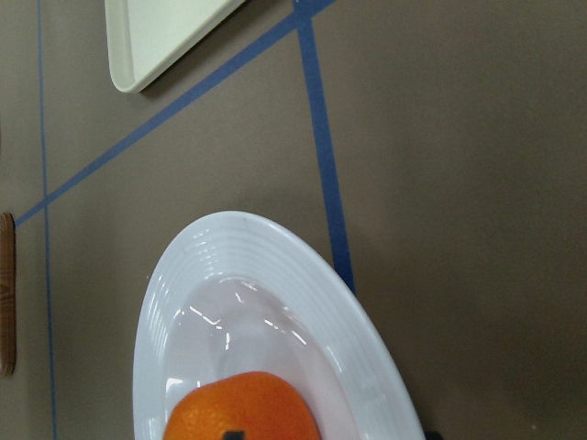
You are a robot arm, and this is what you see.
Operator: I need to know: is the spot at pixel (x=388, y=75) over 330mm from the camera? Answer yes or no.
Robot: no
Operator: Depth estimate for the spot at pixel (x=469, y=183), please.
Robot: 165mm
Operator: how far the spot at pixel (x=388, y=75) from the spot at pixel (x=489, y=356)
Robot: 124mm
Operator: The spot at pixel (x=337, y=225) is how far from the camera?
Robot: 206mm
